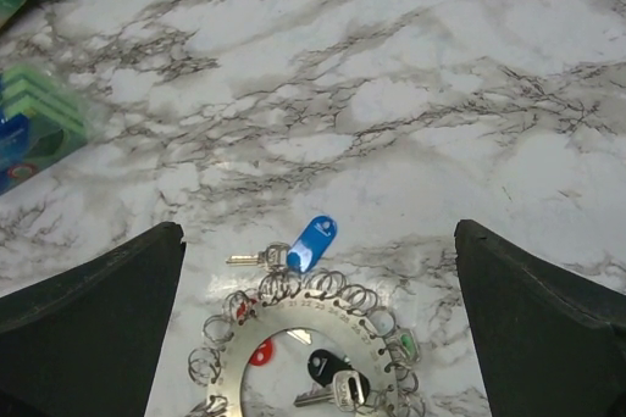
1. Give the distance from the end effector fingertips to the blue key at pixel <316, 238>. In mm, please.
220 millimeters
